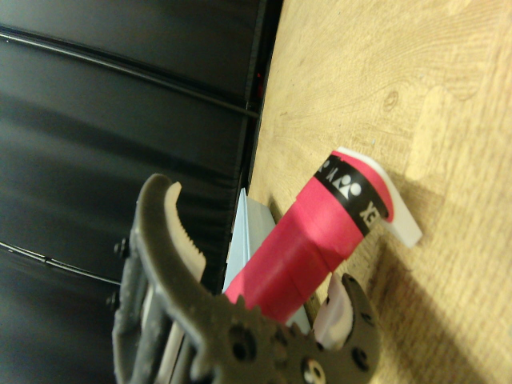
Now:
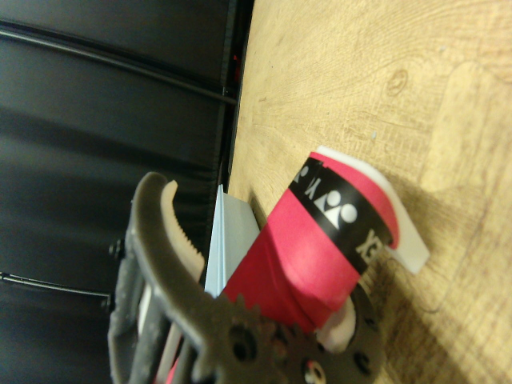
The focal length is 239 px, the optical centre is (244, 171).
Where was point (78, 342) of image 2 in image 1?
[100, 339]
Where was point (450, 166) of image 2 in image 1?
[423, 161]
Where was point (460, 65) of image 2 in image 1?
[432, 88]
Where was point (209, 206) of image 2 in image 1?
[228, 213]
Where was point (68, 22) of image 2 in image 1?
[111, 44]
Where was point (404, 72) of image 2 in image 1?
[396, 93]
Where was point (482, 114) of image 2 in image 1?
[444, 122]
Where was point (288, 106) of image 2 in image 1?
[306, 120]
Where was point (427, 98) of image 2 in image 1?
[411, 112]
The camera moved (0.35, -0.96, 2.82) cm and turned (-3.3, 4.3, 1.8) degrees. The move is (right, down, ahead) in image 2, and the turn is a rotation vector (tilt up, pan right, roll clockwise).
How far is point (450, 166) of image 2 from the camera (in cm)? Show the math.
In image 1: (423, 161)
Lens distortion: small
Without the rotation = (423, 161) rotated by (3.3, -4.3, -1.8) degrees = (397, 143)
Parallax in x = 397 - 450 = -53 px
Pixels from centre = 397 - 244 = 153 px
Depth = (focal length × move right - pixels from centre × move ahead) / parallax = (239 × 0.35 - 153 × 2.82) / (-53) = (83.65 - 431.46) / (-53) = -347.81 / (-53) = 6.6 cm
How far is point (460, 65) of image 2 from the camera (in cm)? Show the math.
In image 1: (432, 88)
Lens distortion: small
Without the rotation = (432, 88) rotated by (3.3, -4.3, -1.8) degrees = (405, 72)
Parallax in x = 405 - 460 = -55 px
Pixels from centre = 405 - 244 = 161 px
Depth = (focal length × move right - pixels from centre × move ahead) / parallax = (239 × 0.35 - 161 × 2.82) / (-55) = (83.65 - 454.02) / (-55) = -370.37 / (-55) = 6.7 cm
